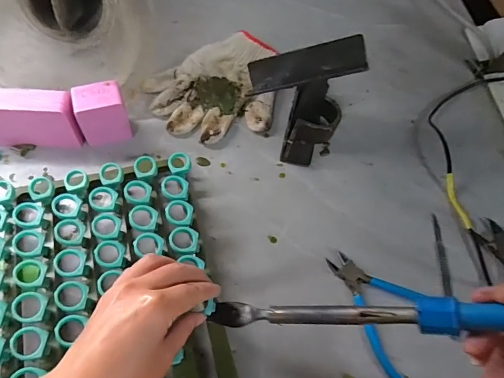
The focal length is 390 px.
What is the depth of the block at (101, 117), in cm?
47.0
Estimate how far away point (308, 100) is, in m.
0.42
